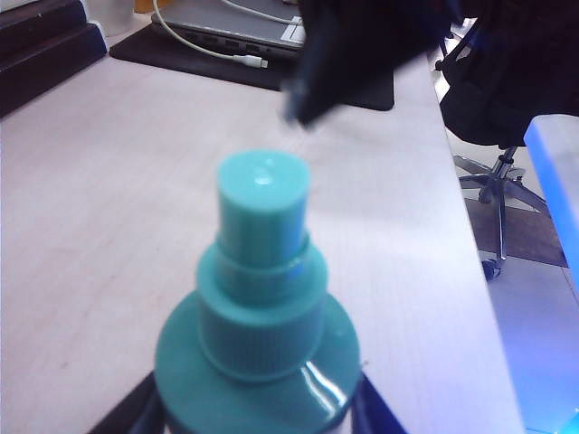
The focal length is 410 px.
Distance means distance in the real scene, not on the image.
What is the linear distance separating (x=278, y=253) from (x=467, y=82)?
1198mm

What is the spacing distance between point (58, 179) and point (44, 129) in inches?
2.51

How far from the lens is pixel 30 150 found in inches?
10.17

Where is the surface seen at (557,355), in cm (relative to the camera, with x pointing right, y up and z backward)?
(66.8, -35.4, -105.6)

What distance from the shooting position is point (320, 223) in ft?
0.75

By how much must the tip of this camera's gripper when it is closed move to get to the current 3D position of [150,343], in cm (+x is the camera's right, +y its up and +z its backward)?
(-4.8, -1.1, -6.8)

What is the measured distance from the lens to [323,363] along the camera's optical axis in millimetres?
85

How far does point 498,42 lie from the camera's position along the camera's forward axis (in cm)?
101.0

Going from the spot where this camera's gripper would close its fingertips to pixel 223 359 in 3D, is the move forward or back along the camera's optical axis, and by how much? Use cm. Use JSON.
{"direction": "back", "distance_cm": 1.9}

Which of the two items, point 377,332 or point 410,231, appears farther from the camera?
point 410,231

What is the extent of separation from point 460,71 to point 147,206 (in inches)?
44.92

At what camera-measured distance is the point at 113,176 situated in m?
0.24

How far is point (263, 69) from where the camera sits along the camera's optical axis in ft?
1.26

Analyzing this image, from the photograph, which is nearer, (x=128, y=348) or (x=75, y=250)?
(x=128, y=348)

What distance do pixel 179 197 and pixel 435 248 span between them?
0.477 feet

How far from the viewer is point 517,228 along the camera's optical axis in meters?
1.43

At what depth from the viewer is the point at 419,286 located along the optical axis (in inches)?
7.85

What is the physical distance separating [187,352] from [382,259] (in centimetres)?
14.4

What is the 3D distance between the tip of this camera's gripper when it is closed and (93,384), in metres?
0.09

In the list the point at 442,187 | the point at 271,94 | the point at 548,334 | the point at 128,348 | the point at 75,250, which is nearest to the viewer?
the point at 128,348

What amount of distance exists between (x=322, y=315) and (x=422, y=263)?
0.460ft

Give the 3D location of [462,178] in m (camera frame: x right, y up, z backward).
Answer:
(0.552, 0.132, -1.374)

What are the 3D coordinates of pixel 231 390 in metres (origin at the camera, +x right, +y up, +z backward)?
(-0.013, -0.033, -0.078)

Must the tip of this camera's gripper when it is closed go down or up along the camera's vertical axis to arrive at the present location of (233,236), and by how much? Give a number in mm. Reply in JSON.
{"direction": "up", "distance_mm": 35}

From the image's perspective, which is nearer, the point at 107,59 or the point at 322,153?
the point at 322,153

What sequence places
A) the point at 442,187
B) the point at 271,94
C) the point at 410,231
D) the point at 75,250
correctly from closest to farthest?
the point at 75,250 < the point at 410,231 < the point at 442,187 < the point at 271,94

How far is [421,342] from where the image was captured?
0.17 meters
